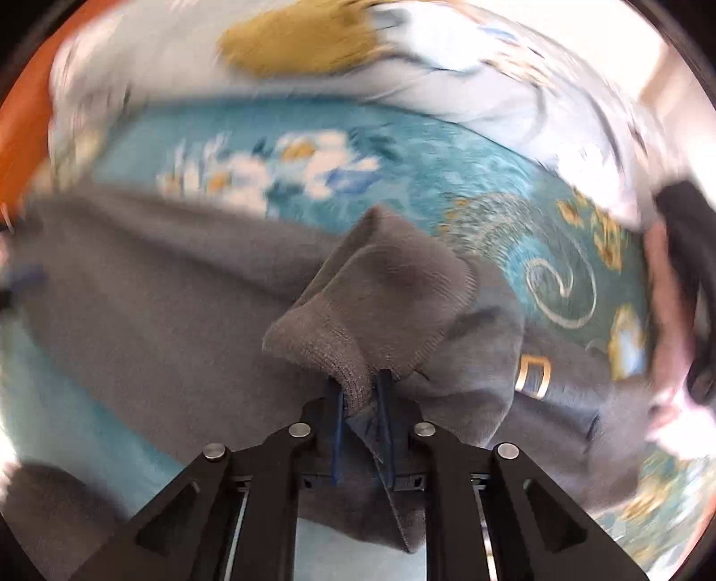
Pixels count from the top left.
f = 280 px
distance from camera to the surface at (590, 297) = 16.0 cm.
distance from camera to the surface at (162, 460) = 12.6 cm.
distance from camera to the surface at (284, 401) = 13.7 cm.
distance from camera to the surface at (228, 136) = 21.7 cm.
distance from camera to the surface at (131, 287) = 17.2 cm.
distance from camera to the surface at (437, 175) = 18.4 cm.
